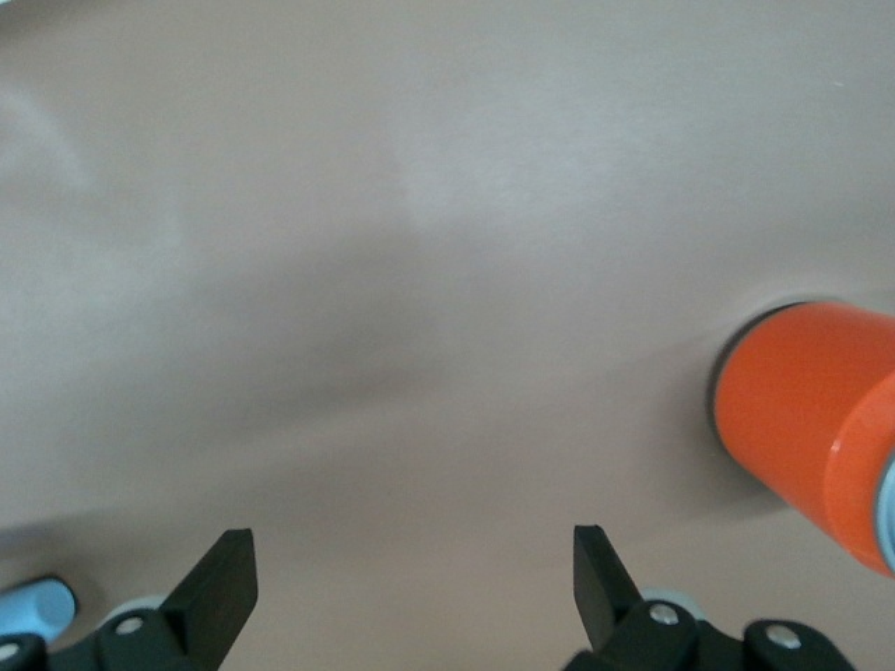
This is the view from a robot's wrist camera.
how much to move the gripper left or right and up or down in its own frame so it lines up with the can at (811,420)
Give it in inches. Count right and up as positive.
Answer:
(+10.9, -1.1)
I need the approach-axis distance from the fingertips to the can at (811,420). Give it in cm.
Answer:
22.6
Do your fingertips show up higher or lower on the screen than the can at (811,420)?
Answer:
lower
